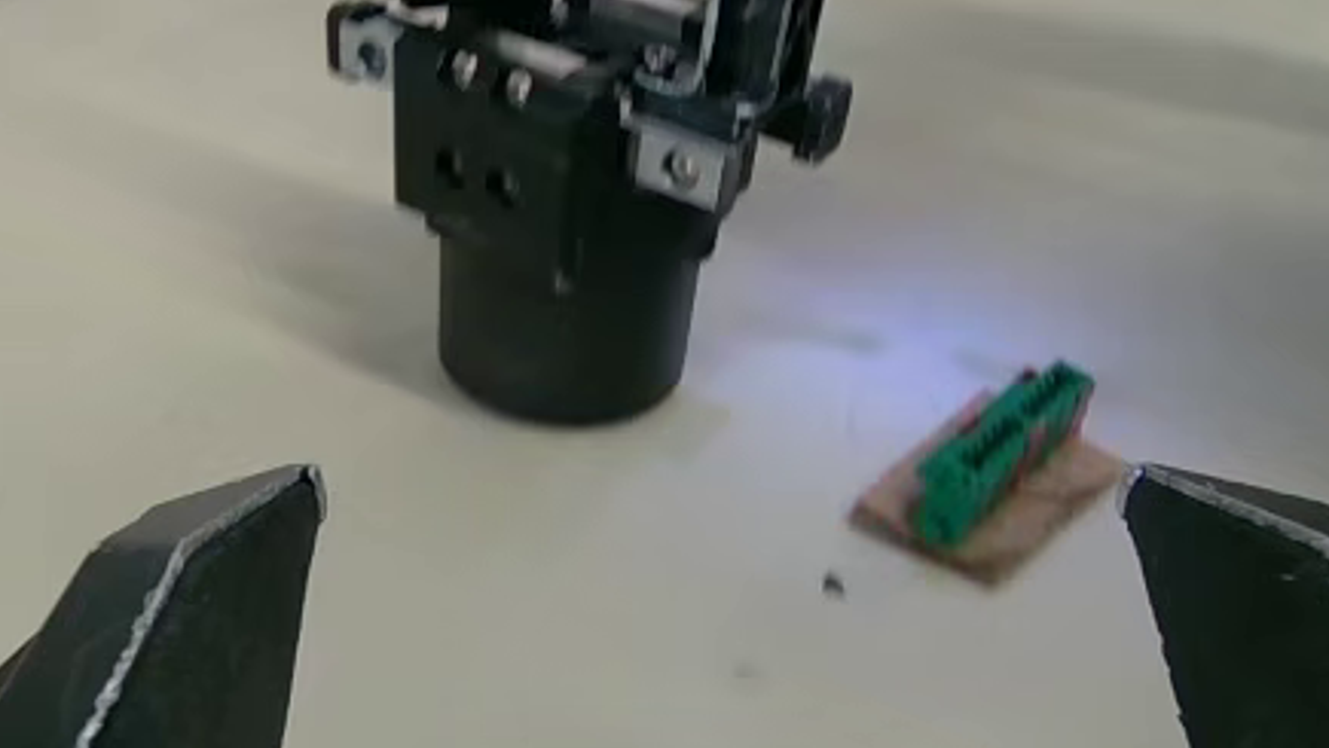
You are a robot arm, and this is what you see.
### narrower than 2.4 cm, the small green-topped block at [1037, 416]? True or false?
True.

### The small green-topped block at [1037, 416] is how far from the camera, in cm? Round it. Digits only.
21

